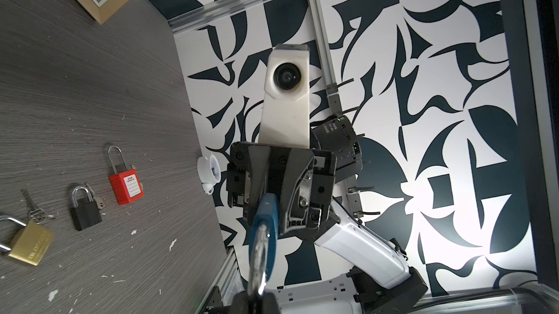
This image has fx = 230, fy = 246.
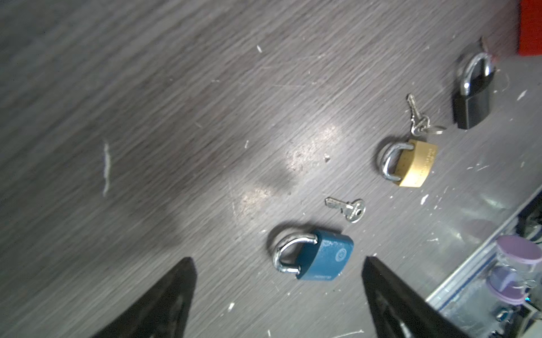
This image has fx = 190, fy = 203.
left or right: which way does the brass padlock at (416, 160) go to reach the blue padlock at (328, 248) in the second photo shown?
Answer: left
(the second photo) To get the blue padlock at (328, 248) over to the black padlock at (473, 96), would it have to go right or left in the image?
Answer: right
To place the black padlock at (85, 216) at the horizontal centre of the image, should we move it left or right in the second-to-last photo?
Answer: right
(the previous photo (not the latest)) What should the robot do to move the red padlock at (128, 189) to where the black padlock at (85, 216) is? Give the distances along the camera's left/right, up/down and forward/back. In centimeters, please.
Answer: left 1.5 centimetres, down 2.8 centimetres, back 7.1 centimetres
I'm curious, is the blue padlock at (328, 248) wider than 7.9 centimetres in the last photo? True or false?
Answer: false
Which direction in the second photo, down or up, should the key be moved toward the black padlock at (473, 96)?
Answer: up
